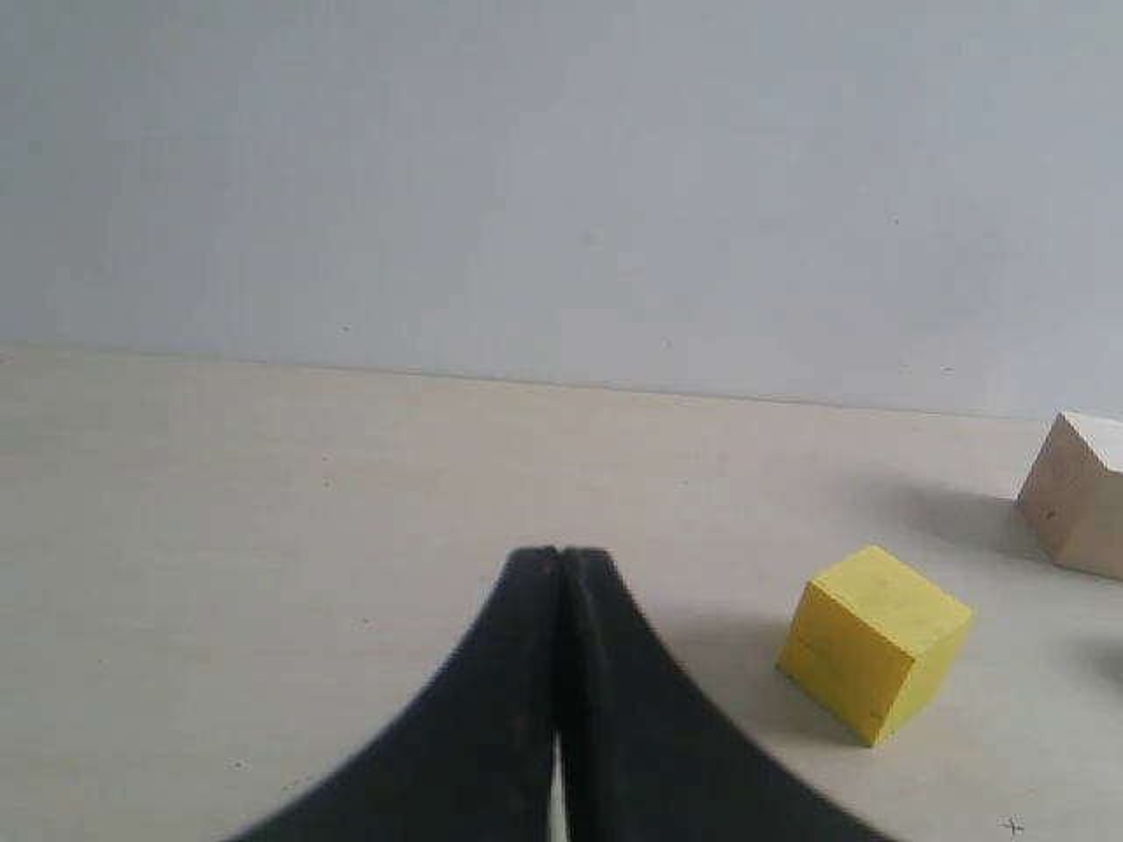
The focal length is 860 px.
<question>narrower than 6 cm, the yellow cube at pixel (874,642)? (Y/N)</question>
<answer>N.</answer>
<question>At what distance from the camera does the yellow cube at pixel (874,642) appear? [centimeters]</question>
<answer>Approx. 40.6 cm.</answer>
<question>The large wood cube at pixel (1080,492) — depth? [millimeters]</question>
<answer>Approx. 565 mm.</answer>
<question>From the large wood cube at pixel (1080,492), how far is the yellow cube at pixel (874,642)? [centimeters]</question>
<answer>Approx. 25.3 cm.</answer>
